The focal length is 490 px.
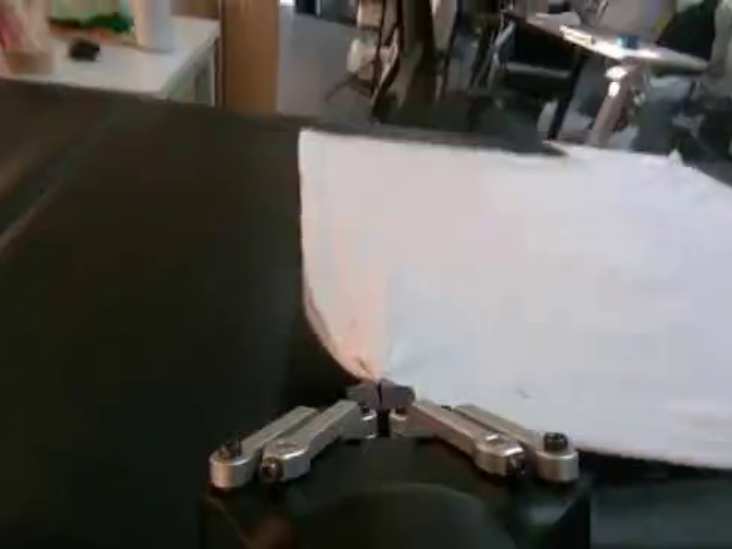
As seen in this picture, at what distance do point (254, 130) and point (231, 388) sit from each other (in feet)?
1.379

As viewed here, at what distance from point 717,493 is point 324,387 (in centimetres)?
23.0

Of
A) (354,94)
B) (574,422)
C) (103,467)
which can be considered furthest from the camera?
(354,94)

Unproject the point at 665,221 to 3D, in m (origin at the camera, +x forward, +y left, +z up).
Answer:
(0.554, -0.334, 0.059)

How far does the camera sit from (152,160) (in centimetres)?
52.1

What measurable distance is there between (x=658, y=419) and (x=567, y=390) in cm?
5.6

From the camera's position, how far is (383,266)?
413 mm

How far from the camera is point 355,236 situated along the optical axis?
44.4 centimetres

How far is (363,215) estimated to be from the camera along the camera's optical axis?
0.477 meters

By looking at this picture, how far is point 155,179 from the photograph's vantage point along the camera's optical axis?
1.604 feet

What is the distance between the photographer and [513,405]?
287mm

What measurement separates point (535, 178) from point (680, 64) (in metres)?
1.418

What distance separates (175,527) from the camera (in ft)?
0.740

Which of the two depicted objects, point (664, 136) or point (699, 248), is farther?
point (664, 136)

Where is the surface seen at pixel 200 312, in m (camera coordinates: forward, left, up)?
(0.345, 0.117, -0.027)

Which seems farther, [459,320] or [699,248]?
[699,248]

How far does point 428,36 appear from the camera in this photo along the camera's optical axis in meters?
1.584

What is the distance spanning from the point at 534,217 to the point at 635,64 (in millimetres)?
1418

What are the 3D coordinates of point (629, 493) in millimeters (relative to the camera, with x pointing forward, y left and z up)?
(270, -144, -119)

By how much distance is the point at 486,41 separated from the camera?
2339mm

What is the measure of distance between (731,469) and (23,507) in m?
0.373

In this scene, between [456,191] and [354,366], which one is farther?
[456,191]

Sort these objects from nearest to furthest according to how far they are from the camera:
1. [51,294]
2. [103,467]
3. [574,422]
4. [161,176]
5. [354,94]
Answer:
[103,467], [574,422], [51,294], [161,176], [354,94]
